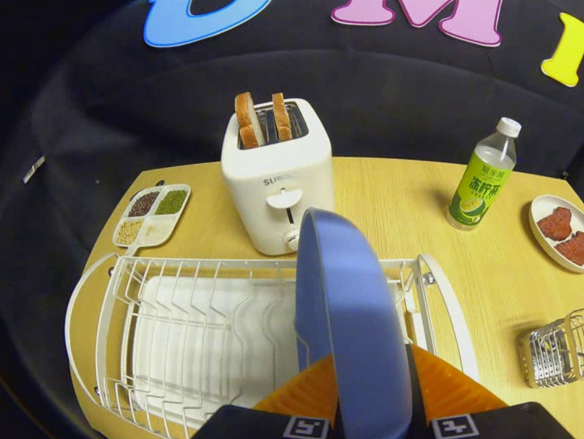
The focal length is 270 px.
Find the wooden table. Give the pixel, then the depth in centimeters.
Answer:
[505,283], 27.6 centimeters

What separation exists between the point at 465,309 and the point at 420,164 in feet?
1.162

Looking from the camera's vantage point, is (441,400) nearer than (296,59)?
Yes

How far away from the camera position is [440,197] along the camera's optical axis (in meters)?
0.415

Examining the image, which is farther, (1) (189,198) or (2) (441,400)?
(1) (189,198)

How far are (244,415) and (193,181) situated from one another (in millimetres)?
529

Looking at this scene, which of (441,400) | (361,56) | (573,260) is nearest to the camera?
(441,400)

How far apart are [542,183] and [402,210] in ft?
1.355

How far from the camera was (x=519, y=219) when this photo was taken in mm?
354

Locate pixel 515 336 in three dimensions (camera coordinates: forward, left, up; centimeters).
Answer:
(21.8, -27.5, -17.4)

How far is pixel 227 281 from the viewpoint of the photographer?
1.103 ft

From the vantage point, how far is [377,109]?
49.3cm

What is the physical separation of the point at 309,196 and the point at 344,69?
0.337 m

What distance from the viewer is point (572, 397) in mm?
111

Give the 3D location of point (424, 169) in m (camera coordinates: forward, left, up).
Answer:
(0.477, -0.256, 0.122)

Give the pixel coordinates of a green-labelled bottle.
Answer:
(482, 177)

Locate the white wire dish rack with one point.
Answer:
(183,323)

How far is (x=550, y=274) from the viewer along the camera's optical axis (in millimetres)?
264

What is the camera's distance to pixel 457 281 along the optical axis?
29.7cm

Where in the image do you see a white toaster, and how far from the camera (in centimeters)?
(274, 181), 26.8 centimeters

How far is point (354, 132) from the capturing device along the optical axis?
0.542 m

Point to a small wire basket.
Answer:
[567,346]

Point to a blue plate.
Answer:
[353, 332]
